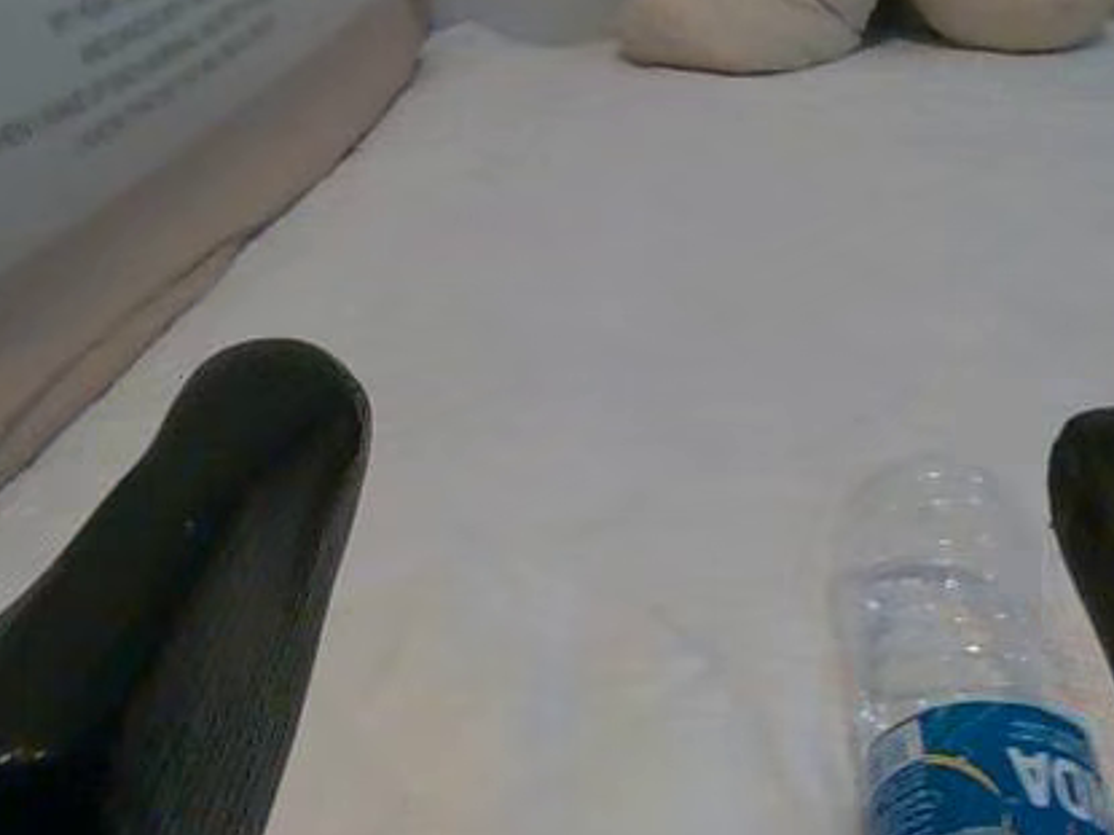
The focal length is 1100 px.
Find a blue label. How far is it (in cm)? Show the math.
Location: (1007, 766)
Edge pixels: (872, 793), (1107, 806)
Apparent size = sqrt((1107 - 872)**2 + (806 - 793)**2) = 235 px
Real size ~ 5.9 cm
Distance = focal length * real size / apparent size = 1100 * 5.9 / 235 = 27.6 cm
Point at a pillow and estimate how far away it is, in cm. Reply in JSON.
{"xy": [103, 6], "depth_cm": 62.4}
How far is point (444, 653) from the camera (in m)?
0.379
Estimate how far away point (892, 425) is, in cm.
49.3
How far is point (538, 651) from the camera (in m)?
0.378
